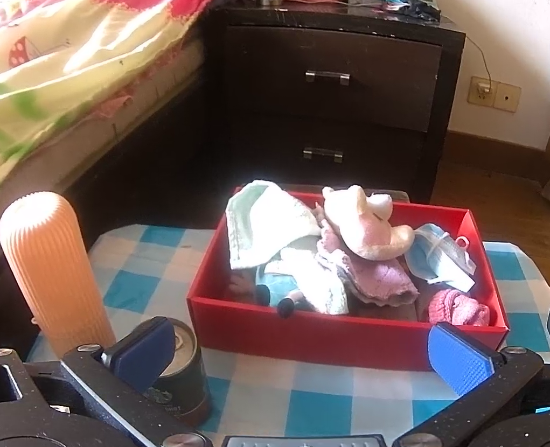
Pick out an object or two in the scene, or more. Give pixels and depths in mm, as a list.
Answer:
- pale green towel (263, 222): 388 mm
- upright ribbed orange cylinder (50, 270): 231 mm
- red box (343, 340): 330 mm
- dark nightstand (333, 90): 801 mm
- blue-and-white checked cloth (306, 399): 328 mm
- dark tin can (179, 378): 252 mm

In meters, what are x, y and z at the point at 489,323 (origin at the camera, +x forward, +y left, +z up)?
(0.330, -0.199, -0.093)

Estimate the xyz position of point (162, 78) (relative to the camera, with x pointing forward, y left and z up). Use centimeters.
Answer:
(67.9, 20.5, 26.0)

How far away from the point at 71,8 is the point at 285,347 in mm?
733

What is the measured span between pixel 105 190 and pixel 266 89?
1.433 ft

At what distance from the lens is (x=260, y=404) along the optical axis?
0.324m

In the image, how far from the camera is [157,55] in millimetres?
611

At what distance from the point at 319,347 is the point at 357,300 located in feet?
0.176

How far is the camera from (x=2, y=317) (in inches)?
14.08

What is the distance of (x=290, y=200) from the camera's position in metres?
0.385

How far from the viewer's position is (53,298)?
0.794ft

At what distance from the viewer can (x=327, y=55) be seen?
0.761 meters

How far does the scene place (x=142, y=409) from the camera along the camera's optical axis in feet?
0.239

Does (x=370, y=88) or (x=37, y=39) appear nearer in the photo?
(x=37, y=39)

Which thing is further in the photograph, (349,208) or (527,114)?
(527,114)

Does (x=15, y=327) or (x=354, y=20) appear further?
(x=354, y=20)

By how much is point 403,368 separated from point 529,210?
3.084 ft

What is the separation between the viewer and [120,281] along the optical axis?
0.435 metres
